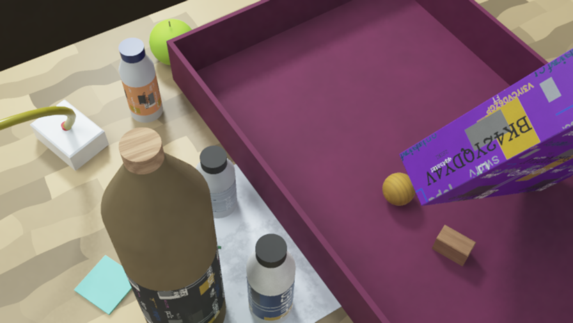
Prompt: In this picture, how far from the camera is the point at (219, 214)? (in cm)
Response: 76.5 centimetres

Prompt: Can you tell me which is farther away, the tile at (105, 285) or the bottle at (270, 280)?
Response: The tile

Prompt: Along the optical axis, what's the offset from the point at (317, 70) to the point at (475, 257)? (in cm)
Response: -16.1 centimetres

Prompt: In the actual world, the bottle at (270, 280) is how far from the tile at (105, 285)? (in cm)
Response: 21.7 centimetres

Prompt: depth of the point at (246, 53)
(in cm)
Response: 92.5 centimetres

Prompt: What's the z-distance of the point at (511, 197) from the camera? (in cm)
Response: 79.7 centimetres

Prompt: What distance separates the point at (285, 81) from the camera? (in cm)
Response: 89.6 centimetres

